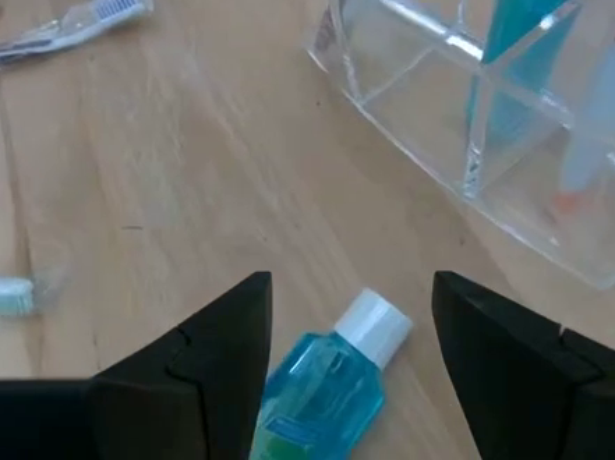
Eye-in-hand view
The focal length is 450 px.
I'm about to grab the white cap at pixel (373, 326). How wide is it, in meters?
About 0.021 m
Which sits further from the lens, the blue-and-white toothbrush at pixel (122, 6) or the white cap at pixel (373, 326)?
The blue-and-white toothbrush
